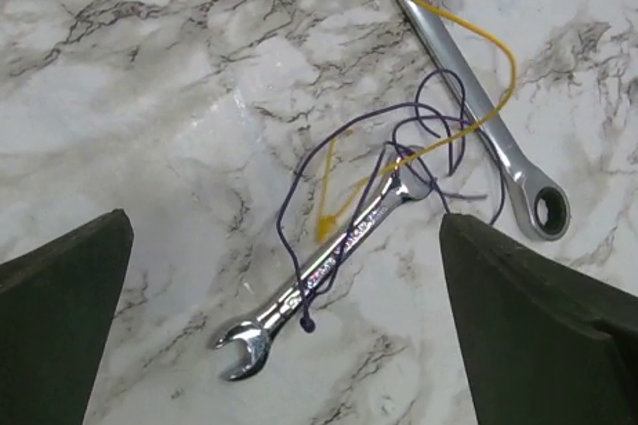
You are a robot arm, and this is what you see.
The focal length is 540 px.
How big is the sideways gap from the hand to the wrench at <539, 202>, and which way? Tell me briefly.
Maybe 14.6 centimetres to the right.
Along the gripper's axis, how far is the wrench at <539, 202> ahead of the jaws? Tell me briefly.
11.2 centimetres from the fingertips.
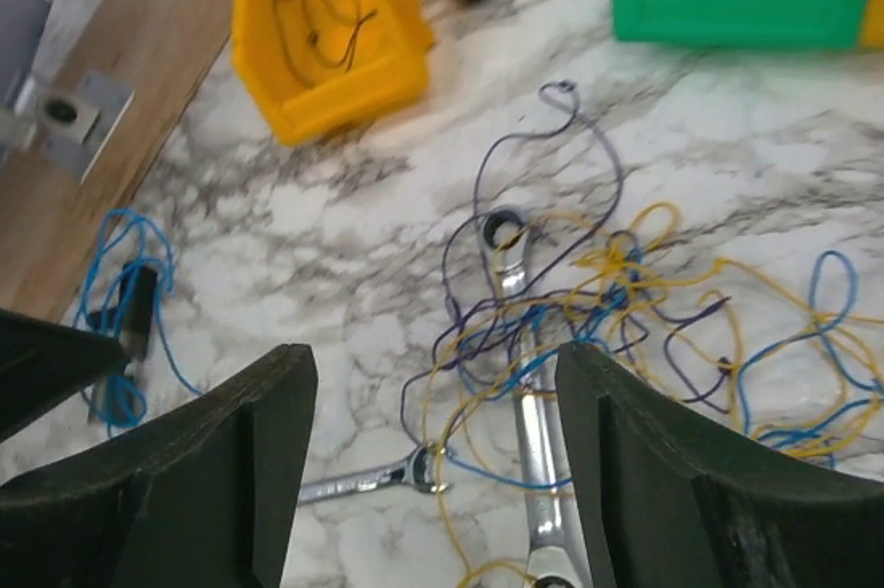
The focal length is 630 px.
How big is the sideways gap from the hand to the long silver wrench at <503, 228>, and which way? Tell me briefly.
Maybe 3.4 centimetres to the right.
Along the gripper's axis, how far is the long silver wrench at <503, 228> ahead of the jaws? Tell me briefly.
18.6 centimetres from the fingertips.
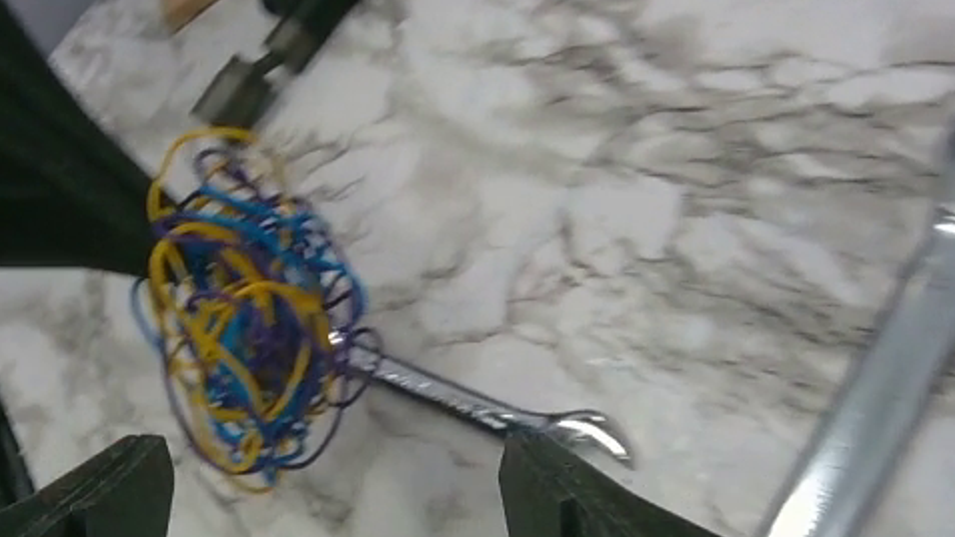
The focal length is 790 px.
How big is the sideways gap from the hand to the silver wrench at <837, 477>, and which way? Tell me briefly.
Maybe 12.4 centimetres to the right.
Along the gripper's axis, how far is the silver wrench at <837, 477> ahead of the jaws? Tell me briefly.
1.8 centimetres from the fingertips.
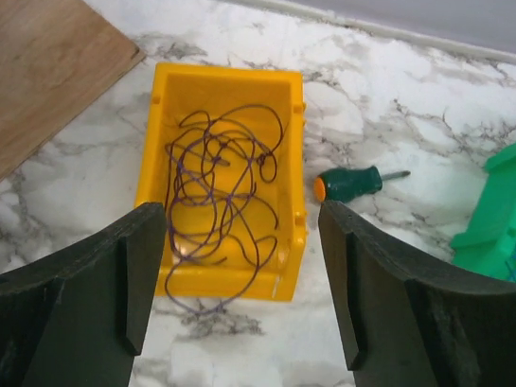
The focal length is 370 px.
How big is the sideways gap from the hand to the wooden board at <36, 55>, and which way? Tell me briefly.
Maybe 21.2 centimetres to the left.
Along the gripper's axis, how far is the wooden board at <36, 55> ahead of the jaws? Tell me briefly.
23.9 centimetres from the fingertips.
